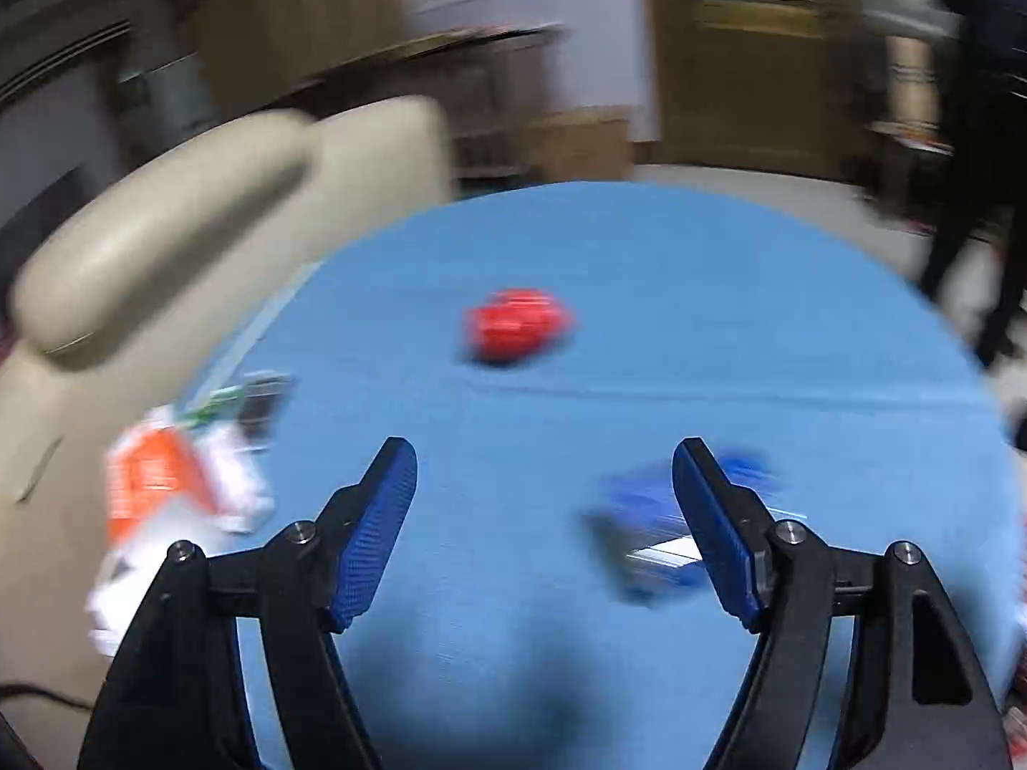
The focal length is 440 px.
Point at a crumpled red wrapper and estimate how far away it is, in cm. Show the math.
Position in the image: (518, 326)
Opposite edges: (470, 345), (557, 302)
Apparent span = sqrt((557 - 470)**2 + (345 - 302)**2) = 97 px
True span ~ 8.2 cm
Distance from the camera = focal length * true span / apparent span = 440 * 8.2 / 97 = 37.2 cm
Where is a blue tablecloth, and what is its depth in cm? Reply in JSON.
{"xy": [687, 281], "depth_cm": 43.0}
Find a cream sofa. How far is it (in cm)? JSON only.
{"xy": [183, 225], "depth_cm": 37.7}
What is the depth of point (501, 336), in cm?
35.7
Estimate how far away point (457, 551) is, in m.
0.244
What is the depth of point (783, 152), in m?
2.081
